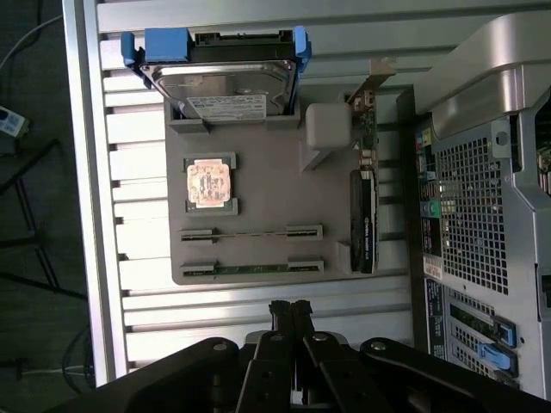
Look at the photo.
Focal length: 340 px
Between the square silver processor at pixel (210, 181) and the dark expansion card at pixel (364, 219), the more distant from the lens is the square silver processor.
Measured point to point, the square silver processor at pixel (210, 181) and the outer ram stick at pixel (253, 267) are 9.9 cm apart.
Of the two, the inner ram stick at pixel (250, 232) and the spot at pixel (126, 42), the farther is the inner ram stick at pixel (250, 232).
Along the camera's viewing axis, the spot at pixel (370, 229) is 28.9 cm out.
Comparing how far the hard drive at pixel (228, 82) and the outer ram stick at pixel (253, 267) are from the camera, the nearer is the hard drive.
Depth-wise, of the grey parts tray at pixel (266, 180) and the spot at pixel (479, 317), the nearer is the spot at pixel (479, 317).
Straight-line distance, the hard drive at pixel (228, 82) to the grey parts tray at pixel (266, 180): 14.0 cm.
